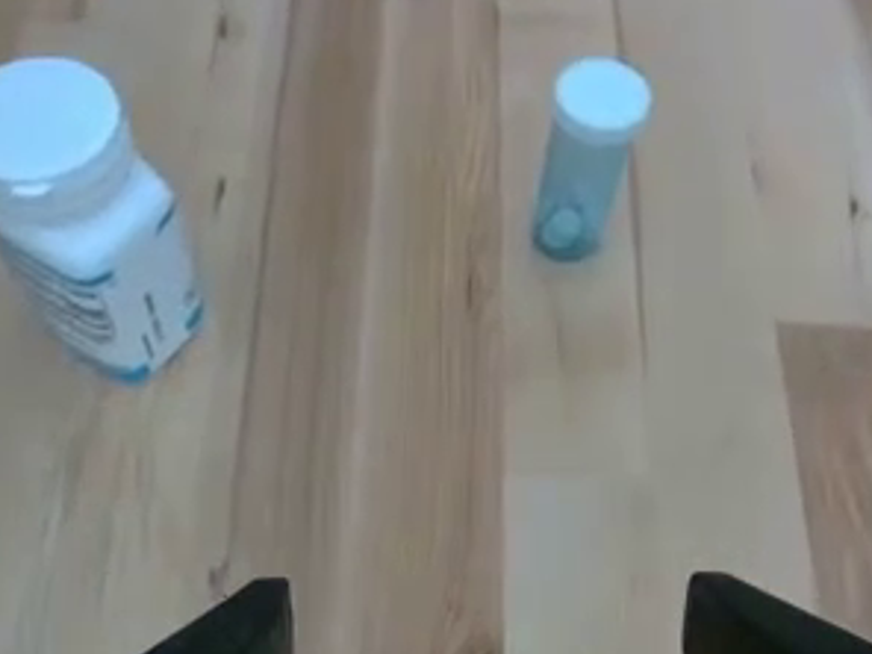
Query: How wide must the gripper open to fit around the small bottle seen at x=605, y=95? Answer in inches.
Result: 0.9 inches
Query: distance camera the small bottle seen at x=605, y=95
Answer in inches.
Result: 10.2 inches
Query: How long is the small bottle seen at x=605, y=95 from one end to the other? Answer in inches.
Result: 2.5 inches
